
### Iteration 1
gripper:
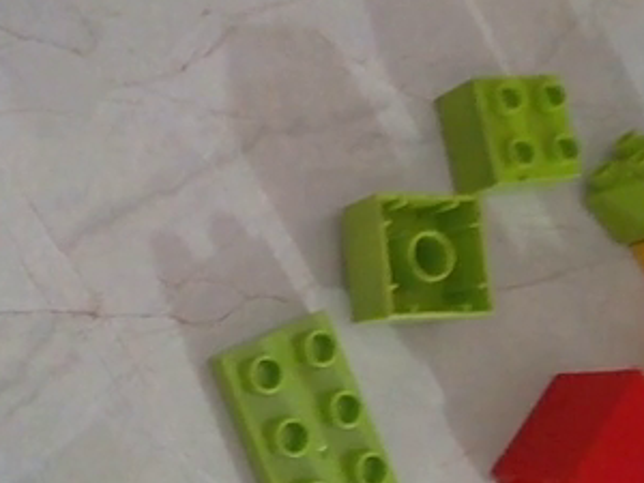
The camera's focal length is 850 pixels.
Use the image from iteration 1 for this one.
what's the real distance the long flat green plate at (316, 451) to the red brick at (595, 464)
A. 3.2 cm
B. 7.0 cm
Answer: B

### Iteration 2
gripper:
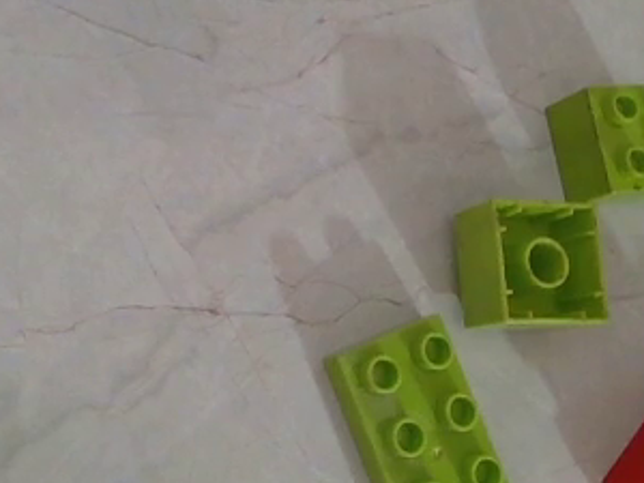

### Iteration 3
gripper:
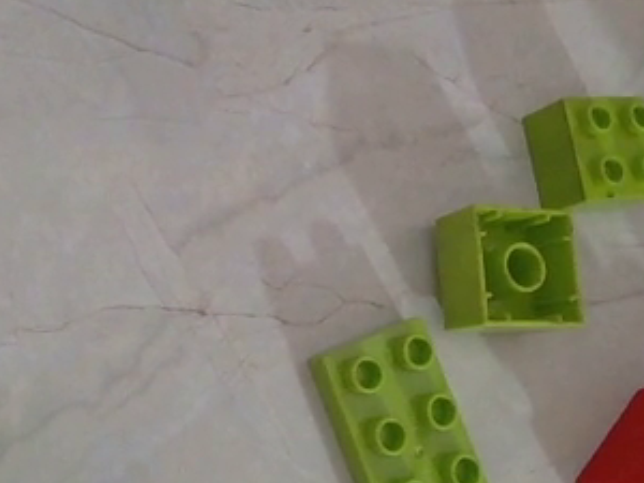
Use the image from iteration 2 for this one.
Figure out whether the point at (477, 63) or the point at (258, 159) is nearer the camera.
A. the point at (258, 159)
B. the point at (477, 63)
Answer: A

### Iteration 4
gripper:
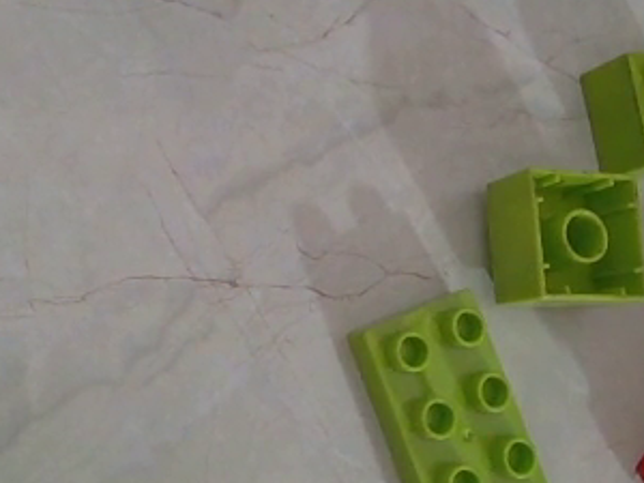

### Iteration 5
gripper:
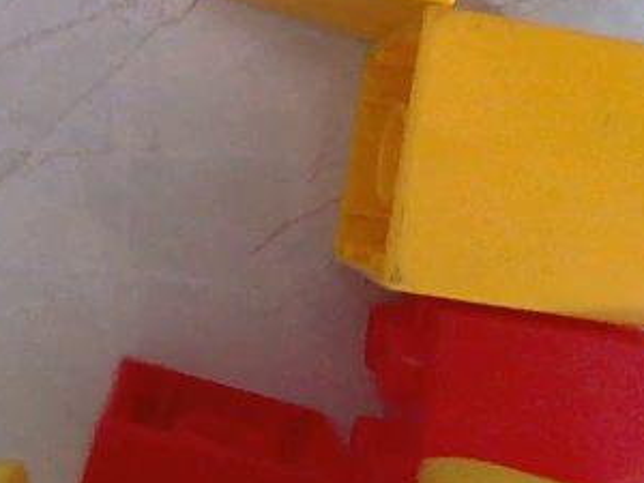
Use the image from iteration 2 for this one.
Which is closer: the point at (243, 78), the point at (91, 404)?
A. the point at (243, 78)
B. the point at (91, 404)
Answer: B
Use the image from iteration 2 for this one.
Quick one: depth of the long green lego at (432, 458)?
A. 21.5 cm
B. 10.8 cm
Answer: A
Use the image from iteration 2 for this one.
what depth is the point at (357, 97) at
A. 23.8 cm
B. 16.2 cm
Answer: A
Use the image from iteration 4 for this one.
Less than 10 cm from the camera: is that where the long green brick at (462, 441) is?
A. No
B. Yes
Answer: A
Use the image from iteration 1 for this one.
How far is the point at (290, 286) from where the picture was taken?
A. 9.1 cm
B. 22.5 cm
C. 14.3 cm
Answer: B
